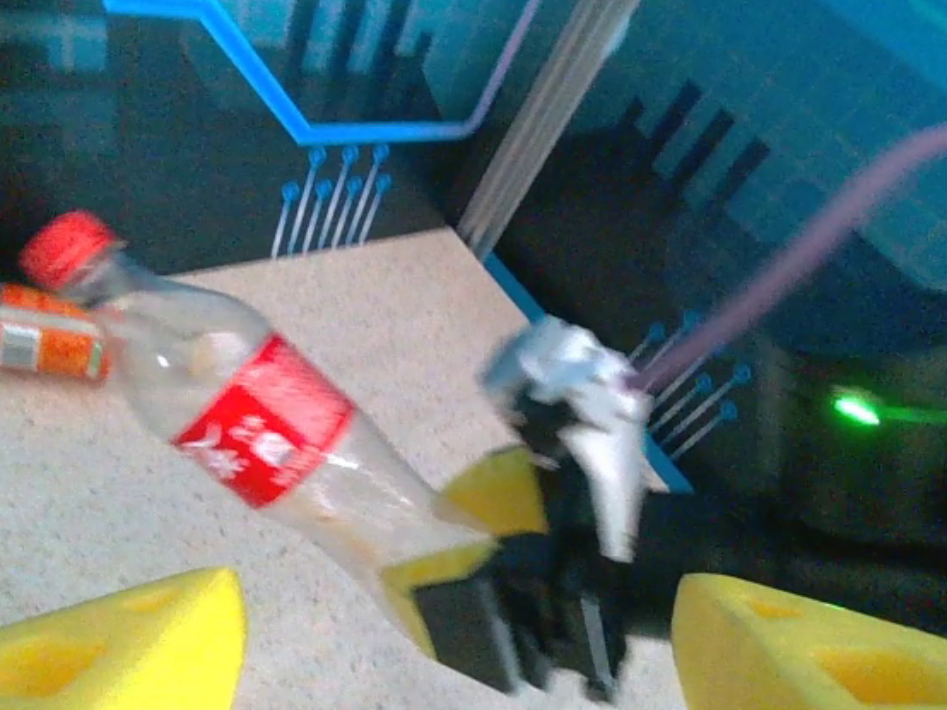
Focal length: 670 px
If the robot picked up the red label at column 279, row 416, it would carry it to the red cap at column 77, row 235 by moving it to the left in the frame.
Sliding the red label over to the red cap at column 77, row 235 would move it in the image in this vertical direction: up.
